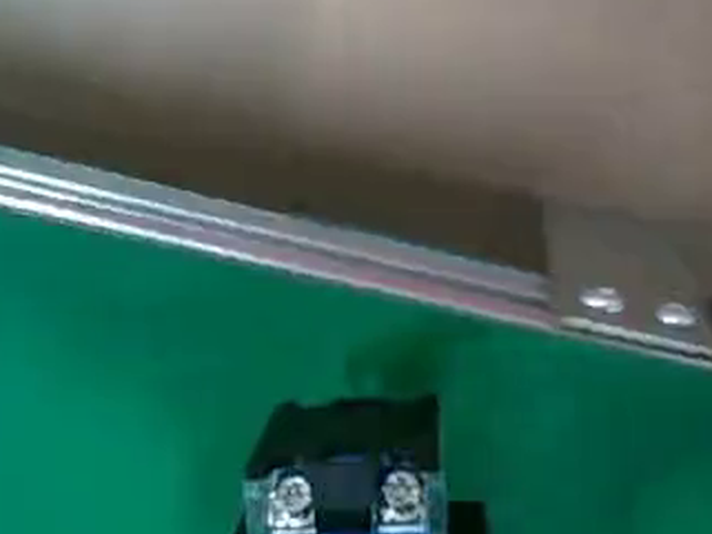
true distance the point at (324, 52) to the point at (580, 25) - 6.3 cm
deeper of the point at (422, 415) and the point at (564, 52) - The point at (564, 52)
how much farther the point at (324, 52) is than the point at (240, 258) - 5.0 cm
